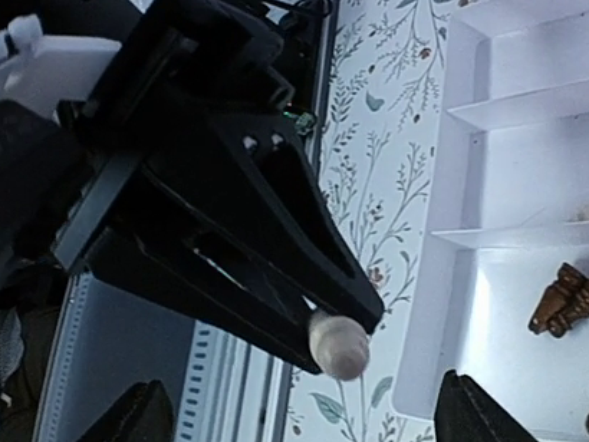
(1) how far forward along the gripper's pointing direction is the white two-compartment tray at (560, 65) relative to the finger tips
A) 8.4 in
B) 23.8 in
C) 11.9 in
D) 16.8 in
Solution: A)
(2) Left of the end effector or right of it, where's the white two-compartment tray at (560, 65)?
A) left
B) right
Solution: B)
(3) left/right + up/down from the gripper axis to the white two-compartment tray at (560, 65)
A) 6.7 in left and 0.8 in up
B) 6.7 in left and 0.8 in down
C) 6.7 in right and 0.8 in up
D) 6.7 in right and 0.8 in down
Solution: C)
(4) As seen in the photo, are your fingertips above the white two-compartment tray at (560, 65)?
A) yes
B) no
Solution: B)
